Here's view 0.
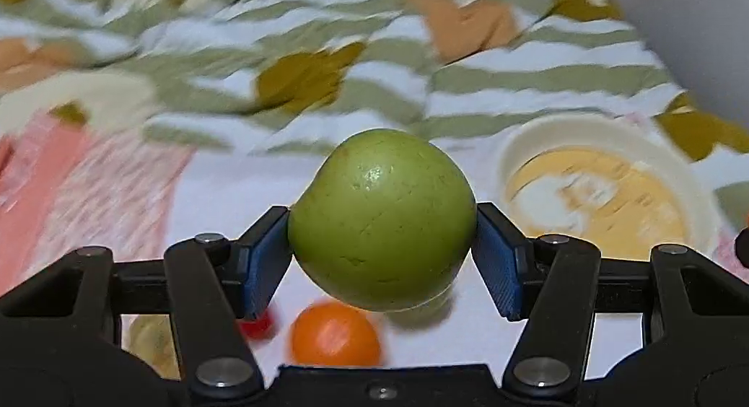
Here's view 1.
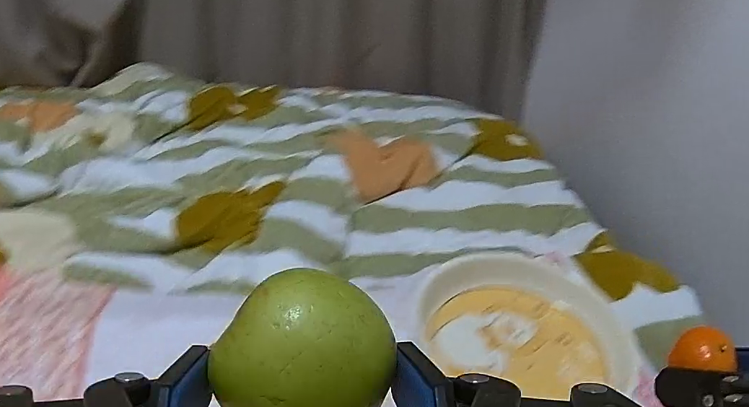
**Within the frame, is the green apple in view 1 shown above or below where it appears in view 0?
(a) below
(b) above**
(a)

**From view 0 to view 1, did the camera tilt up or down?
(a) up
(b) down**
(a)

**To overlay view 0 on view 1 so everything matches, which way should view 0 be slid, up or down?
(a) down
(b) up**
(a)

